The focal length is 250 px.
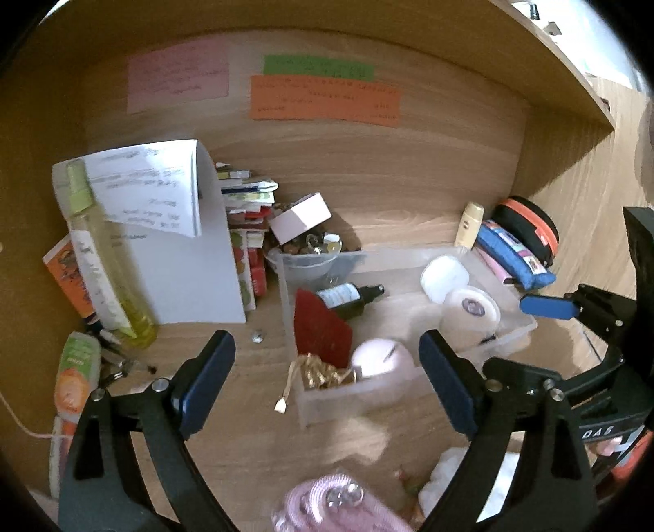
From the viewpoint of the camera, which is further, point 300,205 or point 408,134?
point 408,134

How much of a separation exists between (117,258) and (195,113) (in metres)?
0.20

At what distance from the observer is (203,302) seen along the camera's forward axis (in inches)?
10.19

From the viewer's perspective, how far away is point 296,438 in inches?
7.08

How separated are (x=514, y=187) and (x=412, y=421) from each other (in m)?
0.51

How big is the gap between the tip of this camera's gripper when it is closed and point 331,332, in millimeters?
104

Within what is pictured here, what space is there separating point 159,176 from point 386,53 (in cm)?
32.8

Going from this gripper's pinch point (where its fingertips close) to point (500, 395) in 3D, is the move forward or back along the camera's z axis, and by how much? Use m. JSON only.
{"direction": "back", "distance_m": 0.072}

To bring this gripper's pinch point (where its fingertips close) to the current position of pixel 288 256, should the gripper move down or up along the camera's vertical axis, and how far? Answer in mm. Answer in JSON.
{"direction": "up", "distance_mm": 45}

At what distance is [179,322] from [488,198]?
23.07 inches

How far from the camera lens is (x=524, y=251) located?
1.124 ft

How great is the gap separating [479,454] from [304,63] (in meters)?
0.37

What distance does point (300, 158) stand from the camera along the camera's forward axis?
12.71 inches

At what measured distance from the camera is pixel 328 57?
24.5 centimetres

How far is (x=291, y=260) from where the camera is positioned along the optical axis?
268 millimetres

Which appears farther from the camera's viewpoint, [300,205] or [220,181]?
[300,205]

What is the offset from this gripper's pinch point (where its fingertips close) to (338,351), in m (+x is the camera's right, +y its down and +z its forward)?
(0.011, 0.045, 0.095)

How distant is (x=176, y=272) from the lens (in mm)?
231

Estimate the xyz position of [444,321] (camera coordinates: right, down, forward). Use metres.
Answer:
(0.119, 0.057, 0.234)

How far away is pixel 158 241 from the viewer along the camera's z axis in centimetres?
20.7

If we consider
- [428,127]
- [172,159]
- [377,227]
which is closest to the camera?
[172,159]

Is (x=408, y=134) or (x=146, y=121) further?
(x=408, y=134)

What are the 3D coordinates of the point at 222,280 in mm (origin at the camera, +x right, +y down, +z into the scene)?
(-109, 15, 247)

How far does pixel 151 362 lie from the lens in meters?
0.22

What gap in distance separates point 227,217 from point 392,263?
7.75 inches

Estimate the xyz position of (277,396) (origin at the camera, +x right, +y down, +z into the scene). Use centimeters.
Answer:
(-4.7, 12.3, 21.3)

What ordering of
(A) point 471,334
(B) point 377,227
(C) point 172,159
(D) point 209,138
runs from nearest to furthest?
(C) point 172,159 < (A) point 471,334 < (D) point 209,138 < (B) point 377,227
